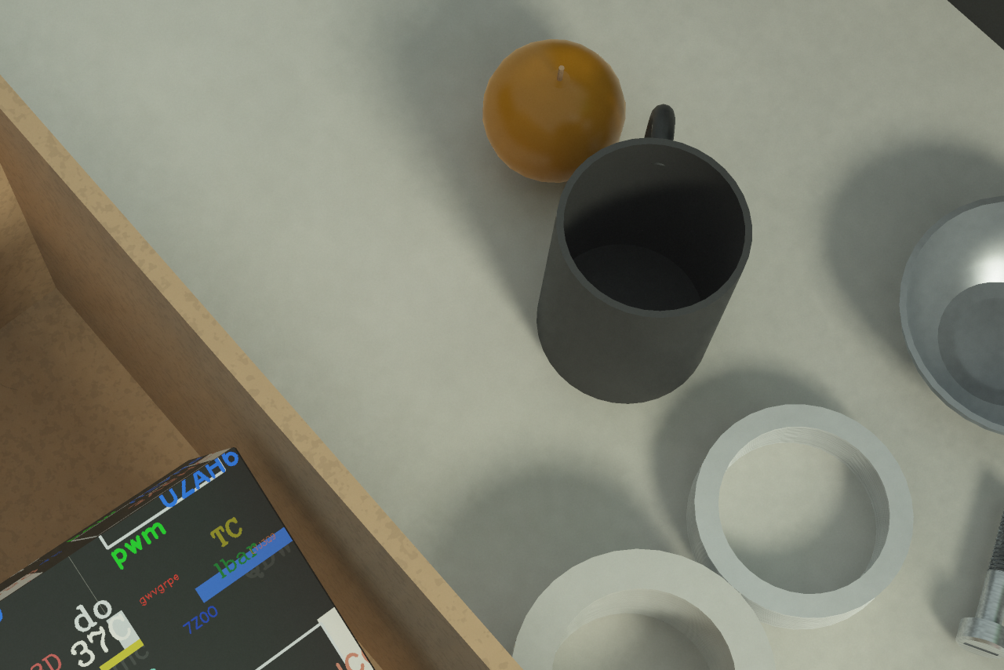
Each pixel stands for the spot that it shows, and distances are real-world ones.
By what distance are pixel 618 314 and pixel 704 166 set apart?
78 mm

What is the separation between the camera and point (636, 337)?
0.758m

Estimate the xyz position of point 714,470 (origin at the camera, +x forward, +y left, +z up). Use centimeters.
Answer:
(80.2, -9.4, -6.0)

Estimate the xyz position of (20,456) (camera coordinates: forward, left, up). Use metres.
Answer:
(0.808, 0.214, -0.054)

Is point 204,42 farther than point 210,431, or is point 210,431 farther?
point 204,42

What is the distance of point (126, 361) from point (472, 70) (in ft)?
0.742

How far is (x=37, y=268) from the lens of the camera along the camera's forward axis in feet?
2.655

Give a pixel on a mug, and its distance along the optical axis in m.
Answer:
(645, 256), 0.859 m

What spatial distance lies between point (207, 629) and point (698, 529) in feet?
0.850

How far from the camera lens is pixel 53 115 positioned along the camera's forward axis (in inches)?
34.34

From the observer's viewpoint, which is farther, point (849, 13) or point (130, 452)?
point (849, 13)

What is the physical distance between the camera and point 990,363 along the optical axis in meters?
0.850

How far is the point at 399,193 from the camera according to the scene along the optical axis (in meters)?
0.868

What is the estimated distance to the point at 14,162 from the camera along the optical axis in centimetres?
68.4

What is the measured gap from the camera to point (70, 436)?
813 mm

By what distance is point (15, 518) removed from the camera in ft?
2.618

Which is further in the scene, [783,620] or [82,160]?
[82,160]

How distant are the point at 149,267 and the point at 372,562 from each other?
0.410 feet
